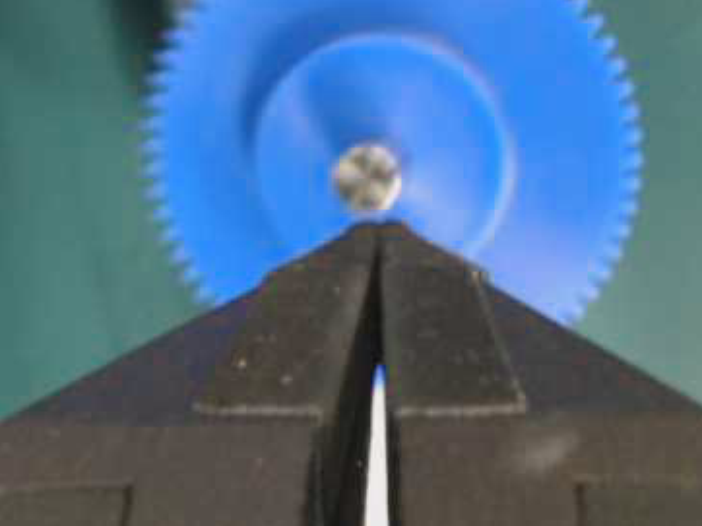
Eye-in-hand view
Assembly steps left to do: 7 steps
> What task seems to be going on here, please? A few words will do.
Assembling or handling a gear
> Verify: the spot near (396,119) has smaller depth from the camera than the surface at (72,420).
No.
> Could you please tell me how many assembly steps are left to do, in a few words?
7 steps left
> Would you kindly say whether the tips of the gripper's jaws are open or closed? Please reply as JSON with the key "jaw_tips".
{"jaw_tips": "closed"}
> Please tell me the depth of the shaft near (369,177) as seen from the camera. Answer in m.
Roughly 0.219 m.
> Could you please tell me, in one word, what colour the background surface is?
Green
